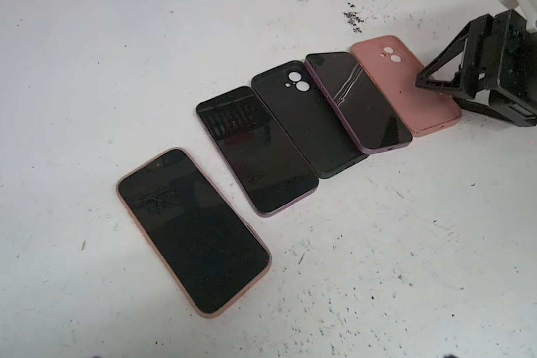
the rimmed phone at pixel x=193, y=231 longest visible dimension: 14.6 centimeters.
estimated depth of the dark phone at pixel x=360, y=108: 38.6 centimeters.
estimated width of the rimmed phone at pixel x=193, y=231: 7.2 centimeters.
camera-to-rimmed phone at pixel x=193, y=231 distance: 29.0 centimeters.
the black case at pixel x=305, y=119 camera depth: 37.4 centimeters.
